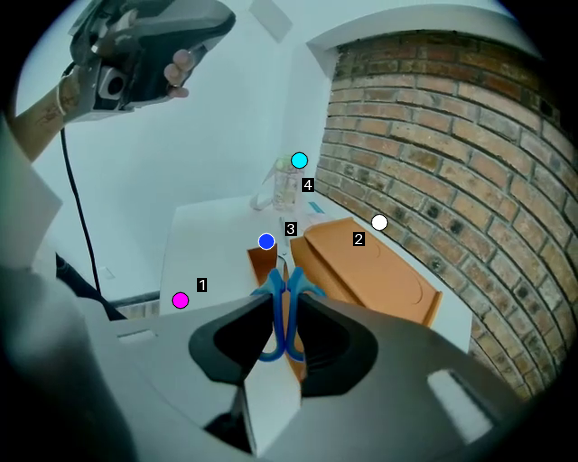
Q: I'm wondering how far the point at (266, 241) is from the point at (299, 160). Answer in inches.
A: Straight line: 9.6 in.
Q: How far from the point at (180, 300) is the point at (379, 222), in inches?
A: The distance is about 22.8 in.
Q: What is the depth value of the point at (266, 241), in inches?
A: 13.0 in, roughly.
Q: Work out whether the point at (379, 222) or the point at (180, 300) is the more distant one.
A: The point at (379, 222) is farther.
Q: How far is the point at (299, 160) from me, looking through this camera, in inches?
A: The point at (299, 160) sits about 14.3 in away.
